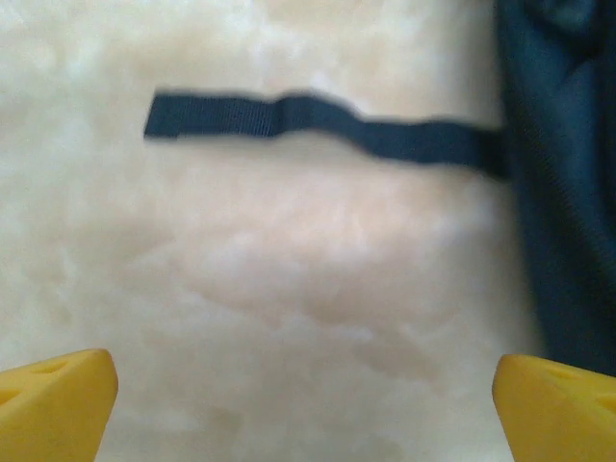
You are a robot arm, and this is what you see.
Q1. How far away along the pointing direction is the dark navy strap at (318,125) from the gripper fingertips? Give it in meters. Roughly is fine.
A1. 0.10 m.

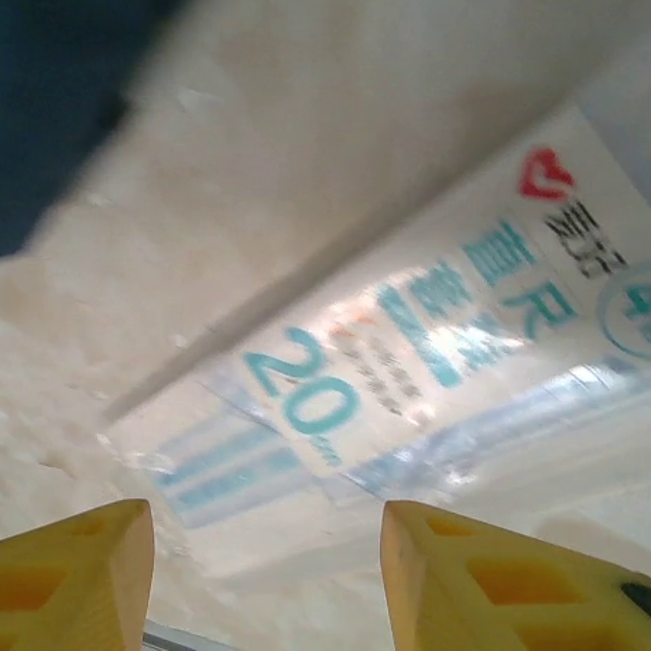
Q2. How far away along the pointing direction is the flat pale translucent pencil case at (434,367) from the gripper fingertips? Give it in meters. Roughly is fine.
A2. 0.06 m.

